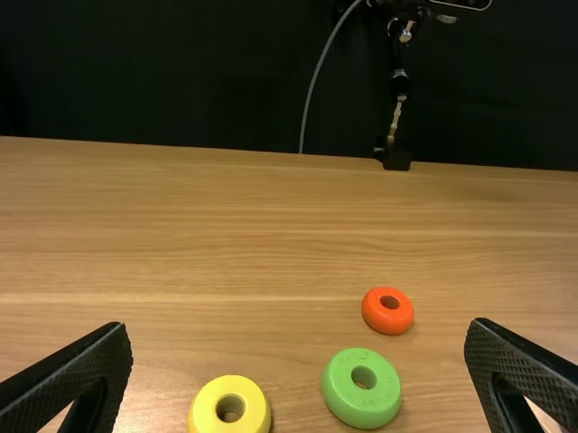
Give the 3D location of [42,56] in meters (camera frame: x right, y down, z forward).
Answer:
(-0.394, -0.251, 0.552)

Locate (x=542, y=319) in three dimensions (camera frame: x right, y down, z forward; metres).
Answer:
(0.233, 0.098, 0.325)

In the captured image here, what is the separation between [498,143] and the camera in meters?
0.76

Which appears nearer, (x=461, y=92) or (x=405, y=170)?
(x=405, y=170)

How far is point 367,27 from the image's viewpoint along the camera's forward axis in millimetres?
614

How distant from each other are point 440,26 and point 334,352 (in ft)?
2.03

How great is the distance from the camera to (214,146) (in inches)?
26.07

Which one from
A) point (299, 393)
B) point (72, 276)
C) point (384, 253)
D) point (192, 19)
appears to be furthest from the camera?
point (192, 19)

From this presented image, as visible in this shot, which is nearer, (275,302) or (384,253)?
(275,302)

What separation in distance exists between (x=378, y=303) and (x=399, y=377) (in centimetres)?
5.8

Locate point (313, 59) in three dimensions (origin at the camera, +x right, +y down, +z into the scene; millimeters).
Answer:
(38, -270, 610)

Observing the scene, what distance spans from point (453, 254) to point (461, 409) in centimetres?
19.7

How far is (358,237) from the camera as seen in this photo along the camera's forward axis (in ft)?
1.35

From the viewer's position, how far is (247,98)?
62.7 centimetres

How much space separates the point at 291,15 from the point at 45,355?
0.56 metres

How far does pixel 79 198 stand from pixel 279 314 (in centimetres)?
28.9

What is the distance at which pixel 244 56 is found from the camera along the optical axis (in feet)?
1.94

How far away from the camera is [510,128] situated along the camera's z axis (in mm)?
748

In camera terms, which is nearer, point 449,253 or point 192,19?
point 449,253

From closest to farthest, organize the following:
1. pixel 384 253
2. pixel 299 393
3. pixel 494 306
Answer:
pixel 299 393, pixel 494 306, pixel 384 253

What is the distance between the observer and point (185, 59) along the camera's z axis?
581 millimetres

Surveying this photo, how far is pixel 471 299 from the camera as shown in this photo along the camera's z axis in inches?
13.39

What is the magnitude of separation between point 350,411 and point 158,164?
0.43 metres
